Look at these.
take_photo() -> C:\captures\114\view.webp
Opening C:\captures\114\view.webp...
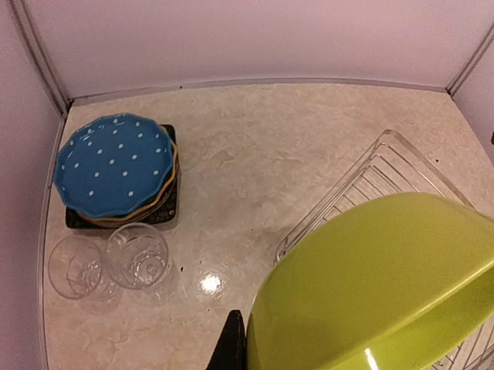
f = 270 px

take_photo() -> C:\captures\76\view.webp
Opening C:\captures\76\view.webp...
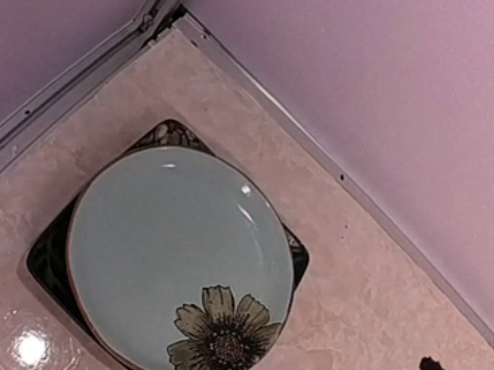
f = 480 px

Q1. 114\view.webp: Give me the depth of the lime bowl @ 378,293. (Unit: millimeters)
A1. 49 millimeters

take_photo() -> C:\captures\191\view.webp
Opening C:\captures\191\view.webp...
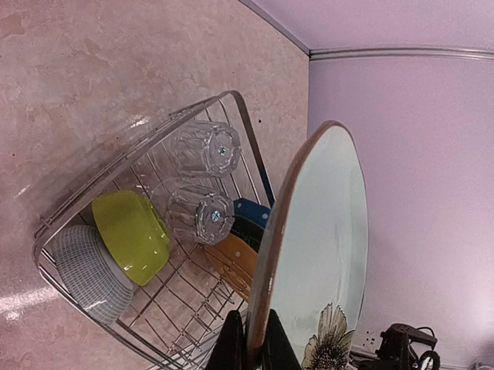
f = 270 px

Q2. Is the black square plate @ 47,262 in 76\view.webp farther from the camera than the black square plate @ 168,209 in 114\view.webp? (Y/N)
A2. N

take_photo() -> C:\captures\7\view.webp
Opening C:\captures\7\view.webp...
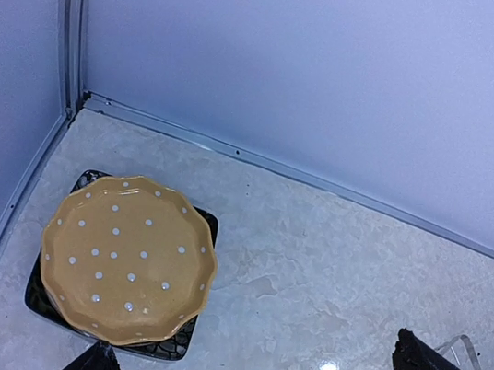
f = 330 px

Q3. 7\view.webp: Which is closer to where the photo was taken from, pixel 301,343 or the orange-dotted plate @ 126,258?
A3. the orange-dotted plate @ 126,258

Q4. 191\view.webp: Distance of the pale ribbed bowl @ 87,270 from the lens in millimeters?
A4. 202 millimeters

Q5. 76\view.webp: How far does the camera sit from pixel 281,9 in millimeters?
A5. 478 millimeters

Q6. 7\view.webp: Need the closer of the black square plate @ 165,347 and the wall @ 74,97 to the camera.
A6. the black square plate

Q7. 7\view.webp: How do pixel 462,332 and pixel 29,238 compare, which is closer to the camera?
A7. pixel 29,238

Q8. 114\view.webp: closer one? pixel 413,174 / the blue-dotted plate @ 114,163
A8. the blue-dotted plate @ 114,163

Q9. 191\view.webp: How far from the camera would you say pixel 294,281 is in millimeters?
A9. 145 millimeters

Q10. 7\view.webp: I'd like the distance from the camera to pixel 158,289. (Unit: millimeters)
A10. 329 millimeters

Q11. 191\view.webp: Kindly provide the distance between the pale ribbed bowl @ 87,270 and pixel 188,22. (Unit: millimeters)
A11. 392 millimeters

